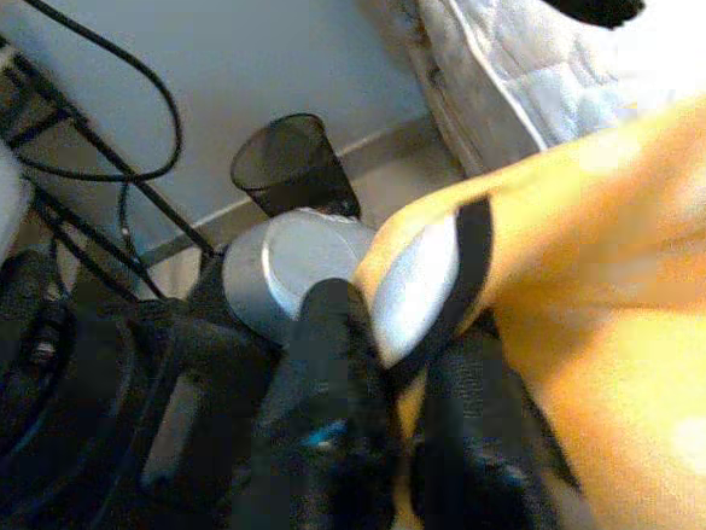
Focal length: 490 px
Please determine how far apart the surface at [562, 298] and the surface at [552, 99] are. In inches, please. 15.5 inches
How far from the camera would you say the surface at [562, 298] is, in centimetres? 8.8 centimetres
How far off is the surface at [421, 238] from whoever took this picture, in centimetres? 7.0 centimetres
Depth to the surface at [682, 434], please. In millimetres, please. 82 millimetres
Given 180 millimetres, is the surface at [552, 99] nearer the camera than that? no
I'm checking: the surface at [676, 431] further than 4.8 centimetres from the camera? yes
